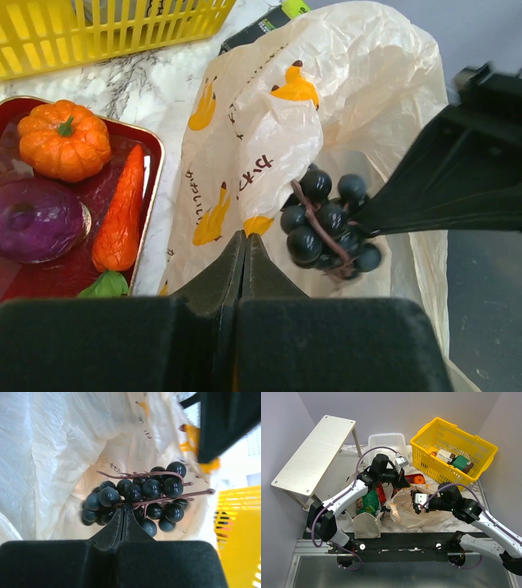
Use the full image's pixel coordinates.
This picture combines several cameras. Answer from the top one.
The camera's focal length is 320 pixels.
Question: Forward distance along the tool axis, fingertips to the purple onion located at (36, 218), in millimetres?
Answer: 76 millimetres.

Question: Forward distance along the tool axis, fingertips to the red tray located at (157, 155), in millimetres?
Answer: 195 millimetres.

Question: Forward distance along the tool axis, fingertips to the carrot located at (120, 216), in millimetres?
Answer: 108 millimetres.

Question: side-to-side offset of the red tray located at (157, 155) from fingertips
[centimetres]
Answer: Estimate: 11.7 centimetres left.

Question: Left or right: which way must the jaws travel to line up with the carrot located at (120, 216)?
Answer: Left, judging by the image.

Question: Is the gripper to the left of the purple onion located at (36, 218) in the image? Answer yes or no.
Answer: No.

